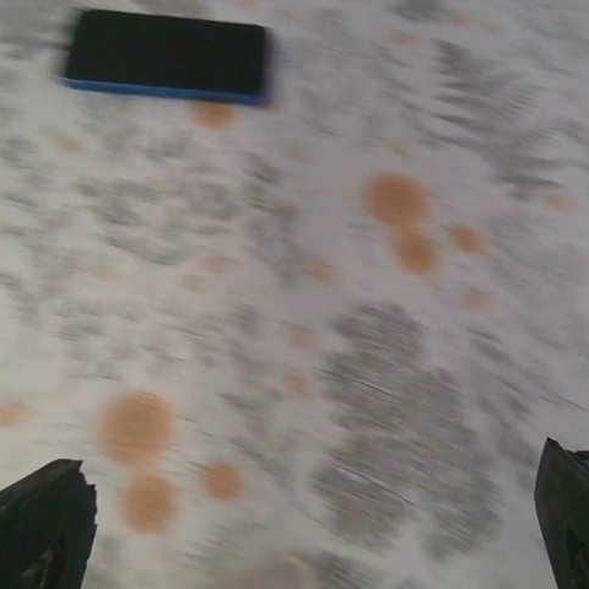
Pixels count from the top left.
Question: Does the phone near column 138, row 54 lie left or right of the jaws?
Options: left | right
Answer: left

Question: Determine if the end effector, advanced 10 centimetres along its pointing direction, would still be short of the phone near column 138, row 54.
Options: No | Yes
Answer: Yes

